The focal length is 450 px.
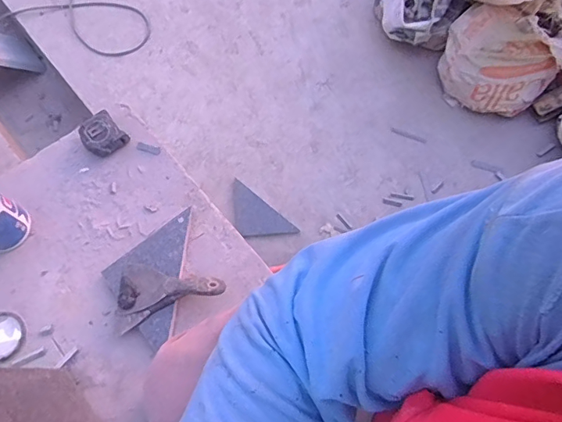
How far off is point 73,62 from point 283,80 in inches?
33.09

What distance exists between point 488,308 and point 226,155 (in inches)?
58.29

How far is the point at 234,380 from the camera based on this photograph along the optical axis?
0.283 m

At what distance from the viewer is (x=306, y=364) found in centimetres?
27.2

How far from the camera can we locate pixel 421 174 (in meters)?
1.629

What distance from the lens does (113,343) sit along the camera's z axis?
2.677ft

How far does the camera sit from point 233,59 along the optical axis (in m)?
1.813

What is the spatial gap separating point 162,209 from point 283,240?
0.659 m

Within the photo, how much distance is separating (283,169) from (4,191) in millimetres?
945

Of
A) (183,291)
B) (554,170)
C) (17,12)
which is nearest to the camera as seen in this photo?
(554,170)

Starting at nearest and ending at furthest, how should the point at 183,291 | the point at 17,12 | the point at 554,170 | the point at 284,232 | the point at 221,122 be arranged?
the point at 554,170, the point at 183,291, the point at 284,232, the point at 221,122, the point at 17,12

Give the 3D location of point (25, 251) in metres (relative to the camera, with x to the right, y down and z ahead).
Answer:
(-0.511, 0.081, 0.870)

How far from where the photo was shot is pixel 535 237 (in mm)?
185

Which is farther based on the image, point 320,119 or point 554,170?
point 320,119

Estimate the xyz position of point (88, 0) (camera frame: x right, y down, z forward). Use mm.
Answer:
(-828, -907, 1886)

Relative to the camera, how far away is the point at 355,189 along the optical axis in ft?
5.302

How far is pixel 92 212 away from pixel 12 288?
8.18 inches

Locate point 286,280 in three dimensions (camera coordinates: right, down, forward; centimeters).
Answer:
(0.4, 4.8, 30.4)

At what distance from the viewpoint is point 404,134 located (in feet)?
5.583

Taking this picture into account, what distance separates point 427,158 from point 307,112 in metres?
0.478

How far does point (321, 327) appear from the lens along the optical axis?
0.882 ft

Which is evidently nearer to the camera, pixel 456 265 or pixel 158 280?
pixel 456 265

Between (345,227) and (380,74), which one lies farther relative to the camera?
(380,74)
